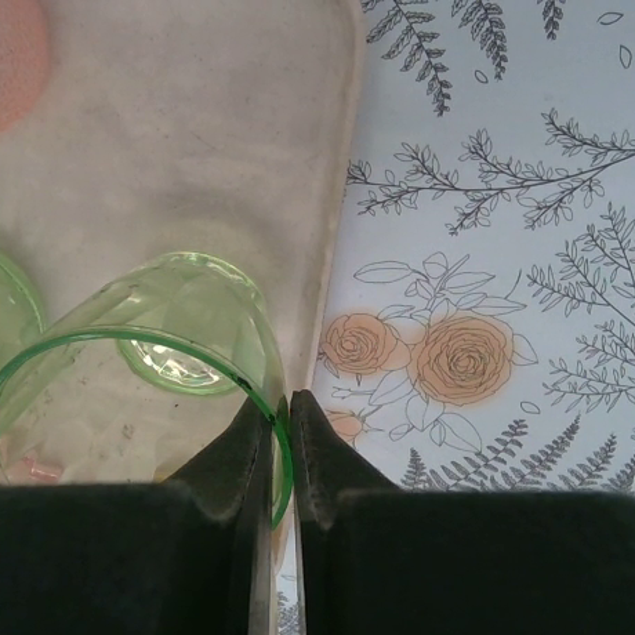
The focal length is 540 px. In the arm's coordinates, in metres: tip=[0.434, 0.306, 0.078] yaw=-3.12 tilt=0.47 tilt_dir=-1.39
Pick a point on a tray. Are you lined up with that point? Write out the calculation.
Tray: at (193, 153)
Spot straight below the gripper: (300, 318)
Gap right in the image ≈ -0.035 m
Gap up in the image ≈ 0.059 m
Image right, in the arm's axes = (cos(yaw), sin(yaw)) = (cos(-3.12), sin(-3.12)) = (-1.000, -0.022)
Image up, in the arm's axes = (-sin(yaw), cos(yaw)) = (0.022, -1.000)
Move = gap right × image right + gap up × image up = -0.035 × (-1.000, -0.022) + 0.059 × (0.022, -1.000) = (0.036, -0.058) m
Target = tip + move = (0.434, 0.306) + (0.036, -0.058) = (0.470, 0.248) m
Length of the move = √(0.036² + (-0.058)²) = 0.068 m
Lined up (within 0.02 m)? 0.068 ≥ 0.02, so no
